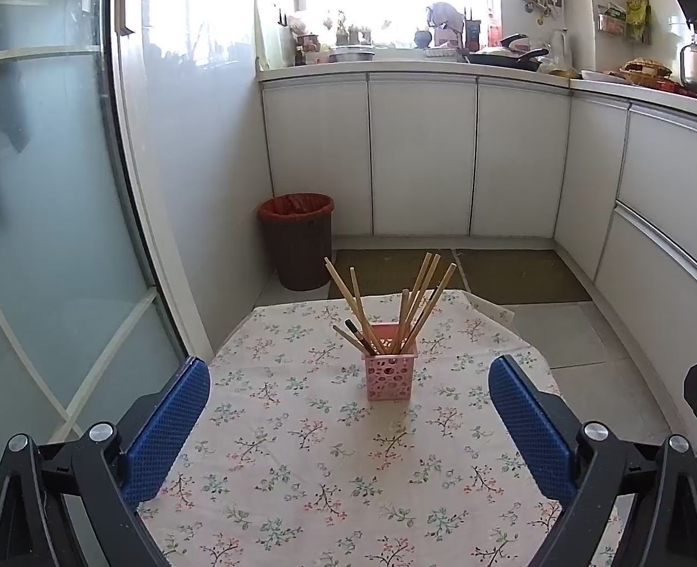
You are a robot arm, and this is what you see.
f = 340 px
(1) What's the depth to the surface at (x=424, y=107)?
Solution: approximately 43.5 inches
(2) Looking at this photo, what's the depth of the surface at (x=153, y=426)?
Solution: approximately 2.9 inches
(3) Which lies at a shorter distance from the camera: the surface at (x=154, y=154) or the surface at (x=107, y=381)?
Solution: the surface at (x=107, y=381)
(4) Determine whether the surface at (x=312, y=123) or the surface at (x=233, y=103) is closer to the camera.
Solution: the surface at (x=233, y=103)
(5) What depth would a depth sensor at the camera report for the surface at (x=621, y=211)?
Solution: approximately 31.7 inches
